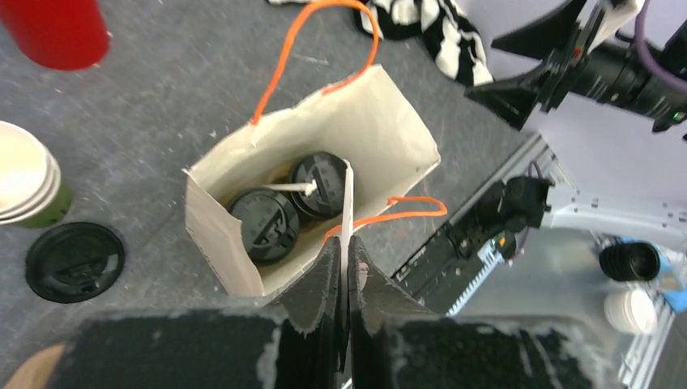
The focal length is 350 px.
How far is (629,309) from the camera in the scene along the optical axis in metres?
0.734

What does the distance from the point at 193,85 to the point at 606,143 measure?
83.0cm

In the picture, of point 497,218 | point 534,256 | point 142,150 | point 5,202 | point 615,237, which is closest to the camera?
point 5,202

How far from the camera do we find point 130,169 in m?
0.472

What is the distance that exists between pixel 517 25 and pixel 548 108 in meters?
0.473

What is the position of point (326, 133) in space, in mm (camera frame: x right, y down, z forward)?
(-29, -80, 452)

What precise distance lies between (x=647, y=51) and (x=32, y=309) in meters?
0.693

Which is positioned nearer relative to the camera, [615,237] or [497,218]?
[497,218]

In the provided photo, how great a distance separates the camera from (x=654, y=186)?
0.734 m

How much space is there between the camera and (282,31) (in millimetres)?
625

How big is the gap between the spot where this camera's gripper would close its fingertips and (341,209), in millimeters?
299

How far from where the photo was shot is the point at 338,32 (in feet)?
2.217

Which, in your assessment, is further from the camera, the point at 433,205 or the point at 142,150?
the point at 433,205

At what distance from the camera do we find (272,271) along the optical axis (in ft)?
1.228

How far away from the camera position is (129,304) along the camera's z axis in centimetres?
43.4

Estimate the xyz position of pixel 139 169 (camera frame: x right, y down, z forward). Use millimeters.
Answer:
(-287, -35, 477)

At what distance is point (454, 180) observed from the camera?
0.700 metres

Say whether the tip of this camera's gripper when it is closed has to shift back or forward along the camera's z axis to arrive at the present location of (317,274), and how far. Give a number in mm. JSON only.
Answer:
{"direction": "back", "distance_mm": 52}

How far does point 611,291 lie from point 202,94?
956 millimetres

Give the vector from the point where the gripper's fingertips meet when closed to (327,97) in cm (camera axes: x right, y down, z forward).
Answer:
(-1.8, -11.2, 18.3)

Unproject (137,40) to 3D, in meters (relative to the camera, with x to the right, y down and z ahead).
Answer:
(-0.316, -0.231, 0.518)

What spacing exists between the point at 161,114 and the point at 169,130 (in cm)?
2.7

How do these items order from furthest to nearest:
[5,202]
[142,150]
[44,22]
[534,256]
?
[534,256]
[142,150]
[44,22]
[5,202]

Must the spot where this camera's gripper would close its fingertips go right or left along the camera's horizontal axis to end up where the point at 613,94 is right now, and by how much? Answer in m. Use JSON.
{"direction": "right", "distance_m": 0.267}

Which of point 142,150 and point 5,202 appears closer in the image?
point 5,202

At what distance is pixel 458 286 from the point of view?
636mm

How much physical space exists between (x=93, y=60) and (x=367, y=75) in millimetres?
402
